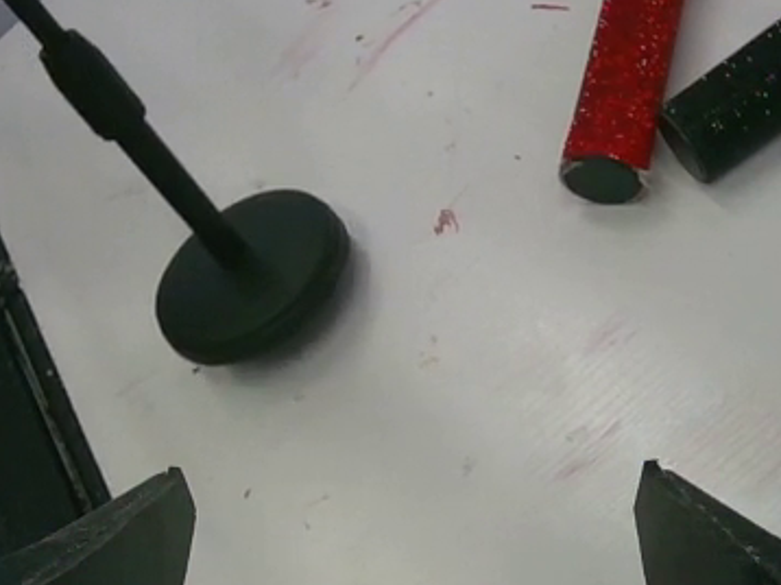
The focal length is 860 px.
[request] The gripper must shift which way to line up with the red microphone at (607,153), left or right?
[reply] right
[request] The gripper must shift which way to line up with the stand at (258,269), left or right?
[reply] left
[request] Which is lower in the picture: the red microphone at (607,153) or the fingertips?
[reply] the fingertips
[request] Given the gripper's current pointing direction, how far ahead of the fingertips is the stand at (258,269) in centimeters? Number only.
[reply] 24.7
